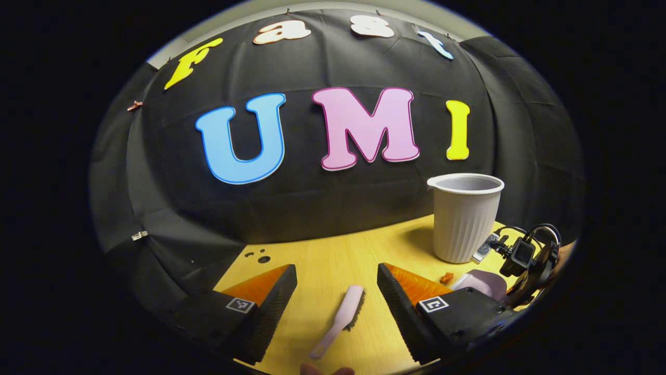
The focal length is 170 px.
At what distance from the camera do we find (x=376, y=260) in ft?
1.517

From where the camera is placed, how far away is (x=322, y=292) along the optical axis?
0.366m

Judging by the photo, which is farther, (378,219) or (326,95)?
(378,219)

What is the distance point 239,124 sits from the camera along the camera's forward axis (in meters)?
0.414

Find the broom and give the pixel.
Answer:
[338, 320]

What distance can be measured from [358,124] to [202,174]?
21.60 inches

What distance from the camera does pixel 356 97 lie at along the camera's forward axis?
1.399 ft

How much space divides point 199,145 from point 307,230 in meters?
0.519

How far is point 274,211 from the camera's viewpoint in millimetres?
530

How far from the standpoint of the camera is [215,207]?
1.622 feet

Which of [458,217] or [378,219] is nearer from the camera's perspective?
[458,217]

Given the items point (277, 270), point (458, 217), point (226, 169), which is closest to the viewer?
point (277, 270)

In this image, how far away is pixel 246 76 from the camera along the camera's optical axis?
1.192ft

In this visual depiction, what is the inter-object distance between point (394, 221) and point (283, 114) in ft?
1.859

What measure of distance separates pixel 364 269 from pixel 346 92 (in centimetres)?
59.6

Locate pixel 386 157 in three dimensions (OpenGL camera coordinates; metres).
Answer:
(0.171, 0.119, -0.494)

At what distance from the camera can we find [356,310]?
0.877ft

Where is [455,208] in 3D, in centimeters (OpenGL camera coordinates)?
(28.7, -4.6, -30.9)
